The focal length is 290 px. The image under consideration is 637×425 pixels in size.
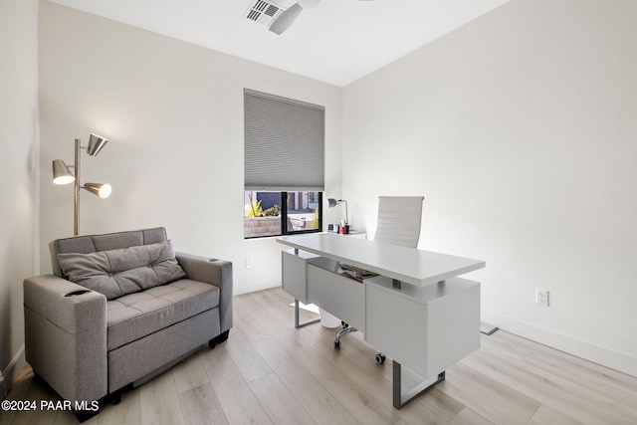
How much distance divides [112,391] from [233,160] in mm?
2460

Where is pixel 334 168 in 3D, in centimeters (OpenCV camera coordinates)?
(25, -68, 442)

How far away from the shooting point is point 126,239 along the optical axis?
240cm

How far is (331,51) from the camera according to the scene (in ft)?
10.9

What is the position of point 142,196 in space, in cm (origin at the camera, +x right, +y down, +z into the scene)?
(-178, -16, 290)

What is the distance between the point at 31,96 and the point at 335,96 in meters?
3.44

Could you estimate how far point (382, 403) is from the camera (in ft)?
5.47

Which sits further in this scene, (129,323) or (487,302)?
(487,302)

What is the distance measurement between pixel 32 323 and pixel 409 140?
368cm

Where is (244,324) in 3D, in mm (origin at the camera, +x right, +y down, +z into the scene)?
(-705, 1070, 2717)

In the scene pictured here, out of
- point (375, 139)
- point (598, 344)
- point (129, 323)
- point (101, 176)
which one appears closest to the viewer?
point (129, 323)

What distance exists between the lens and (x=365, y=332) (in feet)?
5.78

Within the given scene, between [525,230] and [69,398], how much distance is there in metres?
3.36

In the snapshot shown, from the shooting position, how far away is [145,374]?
5.92ft

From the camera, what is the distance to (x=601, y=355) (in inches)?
81.3

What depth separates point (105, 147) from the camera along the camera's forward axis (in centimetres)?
271

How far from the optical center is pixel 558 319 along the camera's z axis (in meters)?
2.28

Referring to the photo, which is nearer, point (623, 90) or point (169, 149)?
point (623, 90)

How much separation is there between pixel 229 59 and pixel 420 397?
3.78 m

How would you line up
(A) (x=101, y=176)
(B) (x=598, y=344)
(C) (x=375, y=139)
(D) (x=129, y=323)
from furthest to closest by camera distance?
(C) (x=375, y=139) → (A) (x=101, y=176) → (B) (x=598, y=344) → (D) (x=129, y=323)

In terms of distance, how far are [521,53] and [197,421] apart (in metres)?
3.57

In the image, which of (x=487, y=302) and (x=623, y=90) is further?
(x=487, y=302)

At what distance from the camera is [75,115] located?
101 inches
